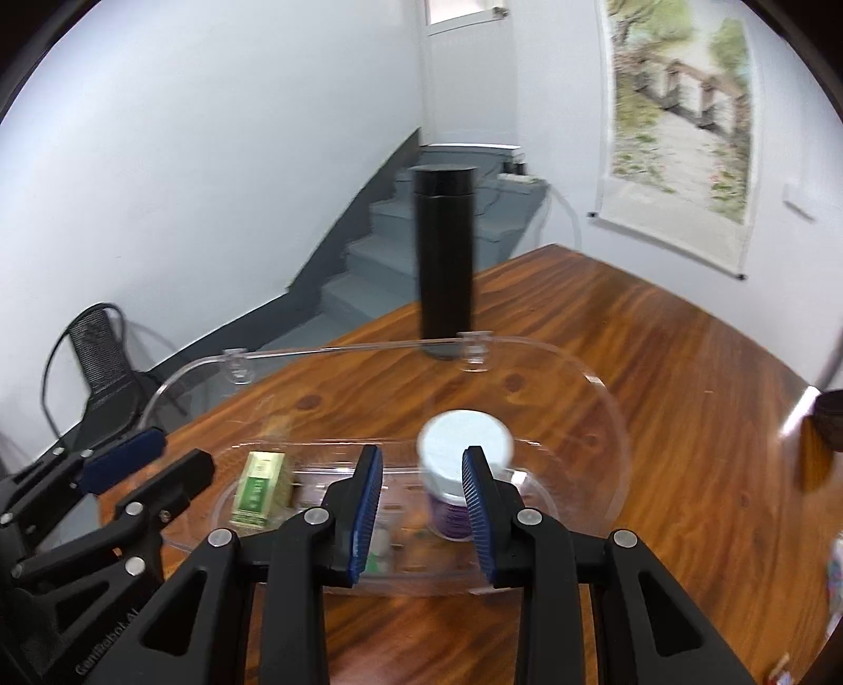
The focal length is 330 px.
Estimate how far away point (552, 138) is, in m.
1.17
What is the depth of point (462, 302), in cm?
33.0
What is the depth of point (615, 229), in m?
1.20
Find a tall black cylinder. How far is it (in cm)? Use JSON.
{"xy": [443, 196], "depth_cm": 25.9}
